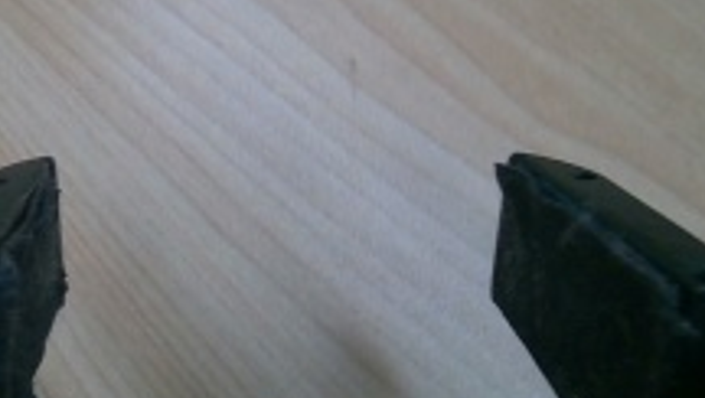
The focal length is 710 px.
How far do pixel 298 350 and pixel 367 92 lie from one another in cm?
5.8

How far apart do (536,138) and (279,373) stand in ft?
0.25

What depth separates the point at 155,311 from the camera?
13.0 centimetres

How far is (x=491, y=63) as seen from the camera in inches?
6.54

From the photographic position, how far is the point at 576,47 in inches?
6.80

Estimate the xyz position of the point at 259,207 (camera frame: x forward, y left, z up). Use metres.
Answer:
(0.142, 0.019, -0.002)

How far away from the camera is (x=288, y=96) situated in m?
0.15

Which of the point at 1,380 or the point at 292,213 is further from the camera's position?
the point at 292,213

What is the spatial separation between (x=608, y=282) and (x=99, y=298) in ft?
0.29

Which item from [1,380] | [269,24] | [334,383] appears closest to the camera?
[1,380]

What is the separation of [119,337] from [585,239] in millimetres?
83

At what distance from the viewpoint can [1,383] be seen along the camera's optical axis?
0.07 m

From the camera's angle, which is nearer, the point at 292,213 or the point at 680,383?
the point at 680,383

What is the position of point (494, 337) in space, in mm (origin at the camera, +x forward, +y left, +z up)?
(142, -26, -26)

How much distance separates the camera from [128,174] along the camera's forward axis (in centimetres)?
13.8

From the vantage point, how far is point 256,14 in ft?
0.52

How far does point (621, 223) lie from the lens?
0.08 meters

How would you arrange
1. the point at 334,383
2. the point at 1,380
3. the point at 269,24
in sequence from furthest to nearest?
the point at 269,24, the point at 334,383, the point at 1,380

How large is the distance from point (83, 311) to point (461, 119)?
88 millimetres

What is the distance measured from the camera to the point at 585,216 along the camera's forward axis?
0.275 ft

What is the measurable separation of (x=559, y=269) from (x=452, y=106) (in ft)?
0.25

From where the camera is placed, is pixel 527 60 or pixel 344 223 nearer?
pixel 344 223

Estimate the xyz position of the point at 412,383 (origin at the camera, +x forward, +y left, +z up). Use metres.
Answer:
(0.135, -0.010, -0.033)
